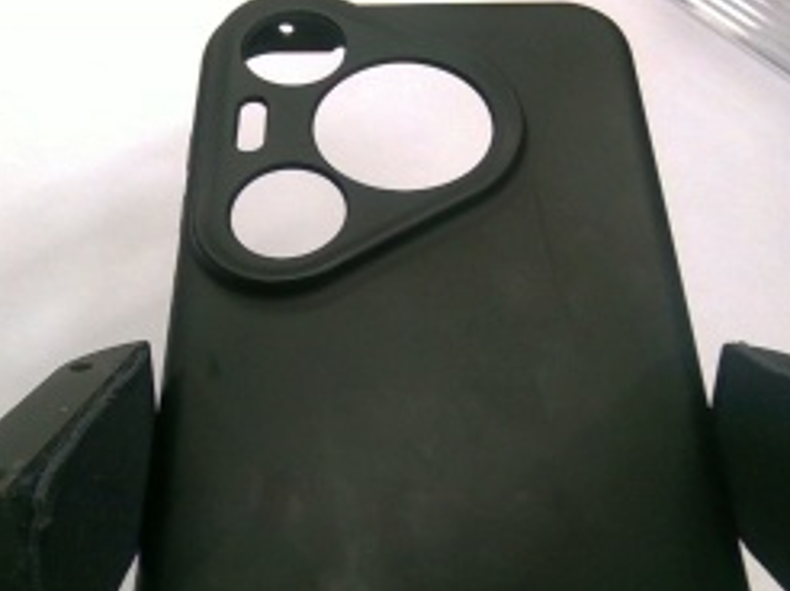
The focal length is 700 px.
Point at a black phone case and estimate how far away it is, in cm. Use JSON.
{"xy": [441, 582], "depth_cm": 8.2}
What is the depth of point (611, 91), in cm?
10.8
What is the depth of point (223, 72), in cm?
11.0
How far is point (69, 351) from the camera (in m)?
0.181
